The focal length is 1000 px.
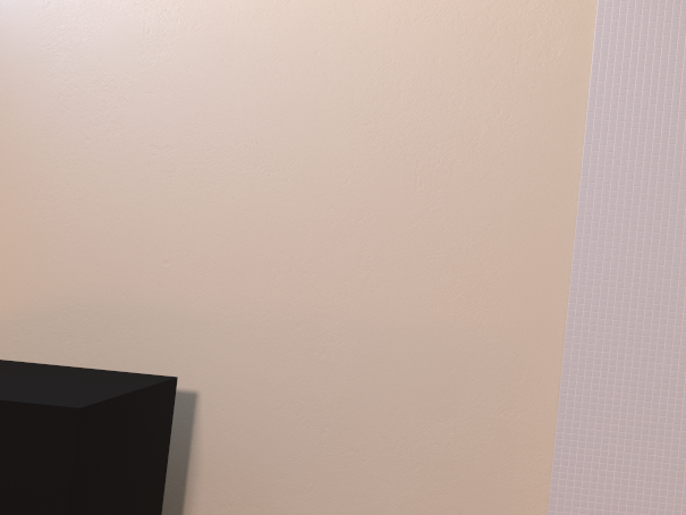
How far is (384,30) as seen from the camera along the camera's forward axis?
290 centimetres

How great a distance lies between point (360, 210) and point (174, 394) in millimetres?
754

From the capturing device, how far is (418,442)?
2.82 metres

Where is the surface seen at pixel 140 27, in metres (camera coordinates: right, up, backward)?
(-0.60, 0.68, -2.94)

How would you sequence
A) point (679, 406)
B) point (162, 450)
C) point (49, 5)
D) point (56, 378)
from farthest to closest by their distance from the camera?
1. point (49, 5)
2. point (679, 406)
3. point (162, 450)
4. point (56, 378)

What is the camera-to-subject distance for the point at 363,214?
2854 mm

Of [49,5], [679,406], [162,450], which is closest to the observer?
[162,450]

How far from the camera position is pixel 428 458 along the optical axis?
281cm

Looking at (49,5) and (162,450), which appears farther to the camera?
(49,5)

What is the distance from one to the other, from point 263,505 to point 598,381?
100 cm

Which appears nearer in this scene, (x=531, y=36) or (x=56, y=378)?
(x=56, y=378)

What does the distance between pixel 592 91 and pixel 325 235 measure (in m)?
0.85

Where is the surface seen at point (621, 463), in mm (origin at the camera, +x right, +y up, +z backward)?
(764, -565, -2783)

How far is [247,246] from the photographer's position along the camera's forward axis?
2.86m

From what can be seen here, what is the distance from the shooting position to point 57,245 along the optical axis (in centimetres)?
289

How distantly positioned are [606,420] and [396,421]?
0.57 metres

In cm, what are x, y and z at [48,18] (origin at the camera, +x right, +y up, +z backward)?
(-87, 71, -295)

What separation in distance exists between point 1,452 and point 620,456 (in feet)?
5.66

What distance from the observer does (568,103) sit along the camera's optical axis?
2.85 metres

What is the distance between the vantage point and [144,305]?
287 centimetres

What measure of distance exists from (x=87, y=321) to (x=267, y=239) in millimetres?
570

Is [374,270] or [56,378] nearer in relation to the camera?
[56,378]

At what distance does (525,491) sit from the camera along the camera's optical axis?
2800 mm
